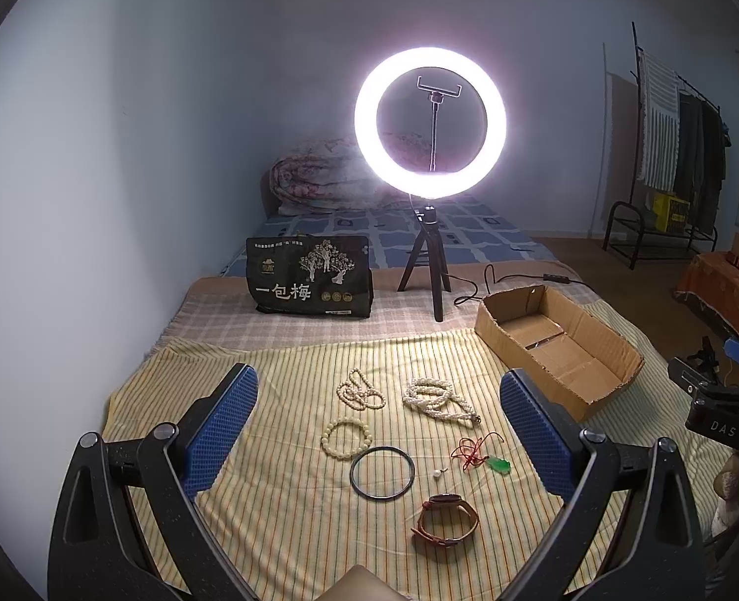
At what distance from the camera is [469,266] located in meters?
0.716

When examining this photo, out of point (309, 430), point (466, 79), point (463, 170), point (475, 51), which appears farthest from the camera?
point (475, 51)

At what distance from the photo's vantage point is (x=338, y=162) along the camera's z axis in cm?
112.6

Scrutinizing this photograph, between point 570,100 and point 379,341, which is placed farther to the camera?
point 570,100

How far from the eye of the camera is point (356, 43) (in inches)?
45.87

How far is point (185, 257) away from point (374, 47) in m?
1.419

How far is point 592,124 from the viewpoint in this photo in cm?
140.2

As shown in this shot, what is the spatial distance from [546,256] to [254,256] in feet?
2.596

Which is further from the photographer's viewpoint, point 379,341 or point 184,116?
point 184,116

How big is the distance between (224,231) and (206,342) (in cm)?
45.0

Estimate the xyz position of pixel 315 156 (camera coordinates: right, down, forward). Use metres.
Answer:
(-0.215, -0.566, 1.099)

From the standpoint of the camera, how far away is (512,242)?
3.022 ft

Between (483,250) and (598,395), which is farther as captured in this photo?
(483,250)

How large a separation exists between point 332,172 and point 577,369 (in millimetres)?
1092

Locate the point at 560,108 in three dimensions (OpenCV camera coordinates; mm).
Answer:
(1227, -1214, 1375)

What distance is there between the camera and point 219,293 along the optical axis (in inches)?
24.81

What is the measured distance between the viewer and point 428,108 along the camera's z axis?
1440 millimetres

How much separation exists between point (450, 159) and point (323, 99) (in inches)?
48.39

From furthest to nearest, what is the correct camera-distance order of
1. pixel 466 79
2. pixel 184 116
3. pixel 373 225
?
1. pixel 373 225
2. pixel 184 116
3. pixel 466 79

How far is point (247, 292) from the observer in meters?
0.637

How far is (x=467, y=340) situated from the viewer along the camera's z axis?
0.476 m

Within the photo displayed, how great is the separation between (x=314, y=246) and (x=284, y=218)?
771 mm

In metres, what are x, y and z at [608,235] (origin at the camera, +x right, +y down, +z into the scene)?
(1.646, -0.420, 1.590)
